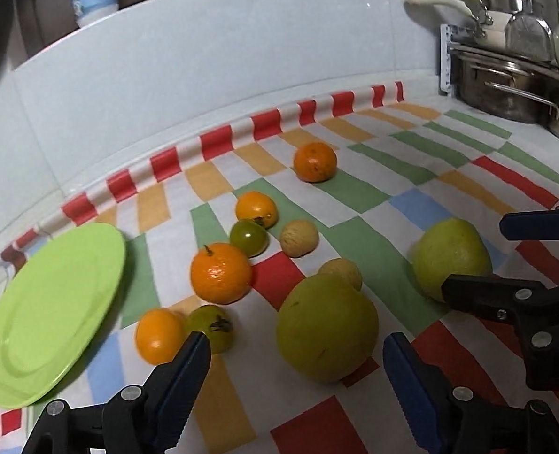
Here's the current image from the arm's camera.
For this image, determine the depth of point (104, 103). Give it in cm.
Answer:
Around 29.8 centimetres.
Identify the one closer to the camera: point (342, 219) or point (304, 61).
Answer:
The closer one is point (342, 219).
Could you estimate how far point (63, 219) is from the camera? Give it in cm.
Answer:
I'd say 31.2 centimetres.
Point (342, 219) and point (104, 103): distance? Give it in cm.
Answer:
Just about 32.3 centimetres.
